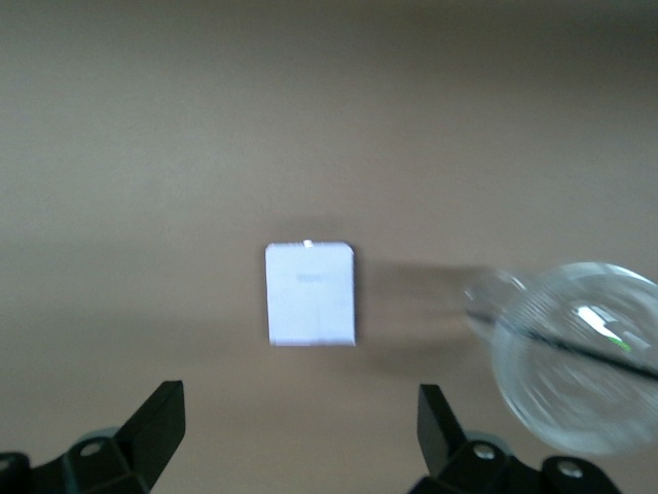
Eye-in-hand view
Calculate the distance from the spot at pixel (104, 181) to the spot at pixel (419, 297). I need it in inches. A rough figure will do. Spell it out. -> twelve inches
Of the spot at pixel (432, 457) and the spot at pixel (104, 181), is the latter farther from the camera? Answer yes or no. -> yes
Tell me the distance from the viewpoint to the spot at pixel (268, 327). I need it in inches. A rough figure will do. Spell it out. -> fourteen inches
